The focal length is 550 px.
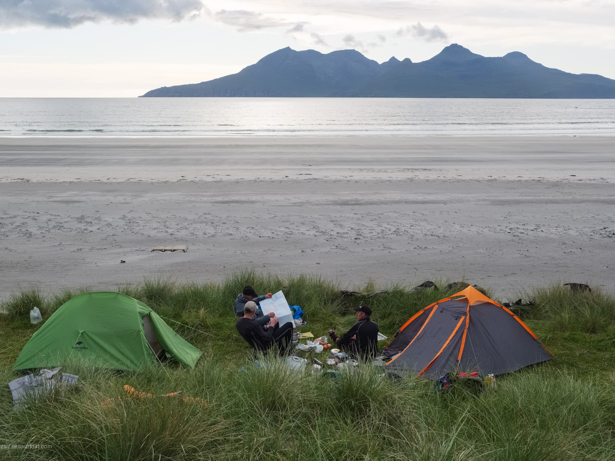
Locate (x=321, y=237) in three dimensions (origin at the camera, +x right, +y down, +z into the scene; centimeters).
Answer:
(38, 19, 1498)

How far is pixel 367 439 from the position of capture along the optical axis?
4.60 m

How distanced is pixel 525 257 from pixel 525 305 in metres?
3.68

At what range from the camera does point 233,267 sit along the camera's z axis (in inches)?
489

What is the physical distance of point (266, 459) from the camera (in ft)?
14.2

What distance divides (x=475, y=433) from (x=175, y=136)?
5294cm

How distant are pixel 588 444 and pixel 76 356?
5900mm

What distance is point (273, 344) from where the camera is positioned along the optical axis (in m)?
7.72

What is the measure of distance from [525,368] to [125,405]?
562 cm

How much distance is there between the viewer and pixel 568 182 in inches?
951

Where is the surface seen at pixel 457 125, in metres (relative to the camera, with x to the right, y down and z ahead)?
(20.54, -14.39, 75.89)

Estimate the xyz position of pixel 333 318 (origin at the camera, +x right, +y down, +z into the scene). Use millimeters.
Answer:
(445, 1529, 9636)

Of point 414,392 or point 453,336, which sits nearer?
point 414,392

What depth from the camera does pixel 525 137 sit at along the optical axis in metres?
52.2

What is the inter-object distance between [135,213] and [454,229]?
984 centimetres

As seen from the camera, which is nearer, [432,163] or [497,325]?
[497,325]

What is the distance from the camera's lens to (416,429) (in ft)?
16.2

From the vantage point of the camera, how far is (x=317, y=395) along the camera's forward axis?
5.50 m

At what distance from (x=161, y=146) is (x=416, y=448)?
39102 millimetres

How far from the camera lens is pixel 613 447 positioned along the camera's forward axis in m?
4.80

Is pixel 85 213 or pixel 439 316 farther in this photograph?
pixel 85 213

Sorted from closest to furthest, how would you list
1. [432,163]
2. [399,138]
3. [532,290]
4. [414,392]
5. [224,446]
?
[224,446] → [414,392] → [532,290] → [432,163] → [399,138]

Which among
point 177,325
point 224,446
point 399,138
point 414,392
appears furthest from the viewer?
point 399,138
